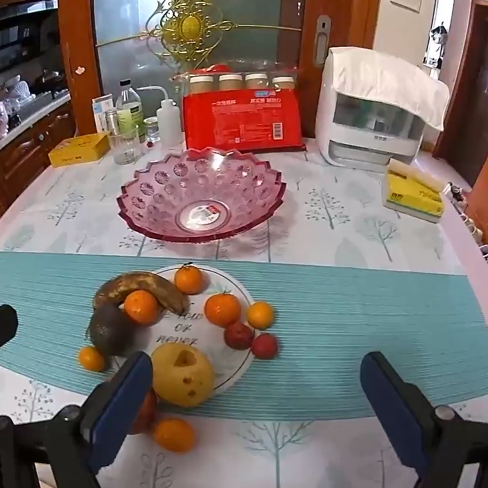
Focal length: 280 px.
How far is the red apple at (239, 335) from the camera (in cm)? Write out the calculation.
Real size: about 3.5 cm
Edges: (224, 332), (252, 339)
Size in pixels = sqrt((252 - 224)^2 + (339 - 332)^2) = 29 px
Distance = focal length * real size / size in pixels = 280 * 3.5 / 29 = 33.8 cm
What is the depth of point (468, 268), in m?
0.442
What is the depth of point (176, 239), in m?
0.343
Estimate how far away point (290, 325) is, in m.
0.358
